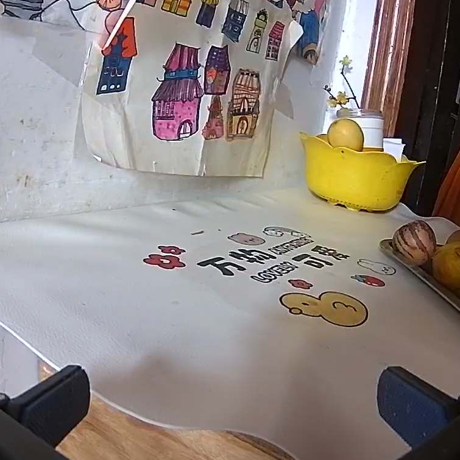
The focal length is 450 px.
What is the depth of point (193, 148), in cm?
52.7
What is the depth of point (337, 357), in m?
0.242
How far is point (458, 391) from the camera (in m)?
0.222
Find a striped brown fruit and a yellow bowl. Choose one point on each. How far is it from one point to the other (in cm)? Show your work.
Striped brown fruit: at (413, 243), depth: about 44.2 cm
Yellow bowl: at (356, 180), depth: about 66.8 cm
Difference in the image plane: about 10.5 cm
Depth difference = 66.8 - 44.2 = 22.6 cm
Total distance = sqrt(difference in the image plane^2 + depth difference^2) = sqrt(10.5^2 + 22.6^2) = 24.9 cm
